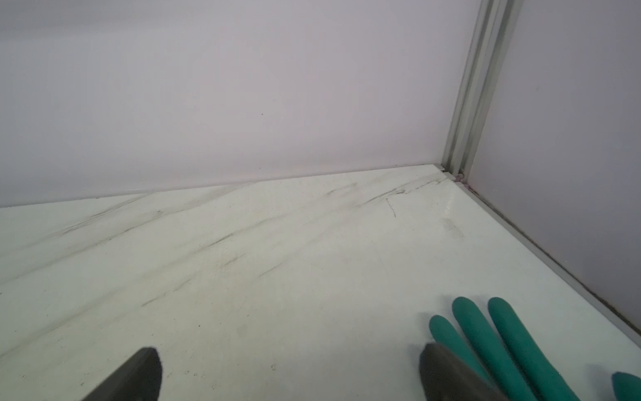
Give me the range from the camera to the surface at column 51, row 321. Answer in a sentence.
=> In camera coordinates, the surface at column 51, row 321 has a depth of 0.209 metres.
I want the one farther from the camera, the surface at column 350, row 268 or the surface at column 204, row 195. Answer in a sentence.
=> Comparing the surface at column 350, row 268 with the surface at column 204, row 195, the object at greater depth is the surface at column 204, row 195.
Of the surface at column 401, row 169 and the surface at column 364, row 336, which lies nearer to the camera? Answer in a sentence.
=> The nearer to the camera, of the surface at column 401, row 169 and the surface at column 364, row 336, is the surface at column 364, row 336.
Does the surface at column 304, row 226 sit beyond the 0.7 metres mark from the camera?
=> no
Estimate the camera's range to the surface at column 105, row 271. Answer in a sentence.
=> The distance between the lens and the surface at column 105, row 271 is 0.255 metres.
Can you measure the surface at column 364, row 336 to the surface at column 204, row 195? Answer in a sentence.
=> The 3D distance between the surface at column 364, row 336 and the surface at column 204, row 195 comes to 0.268 metres.
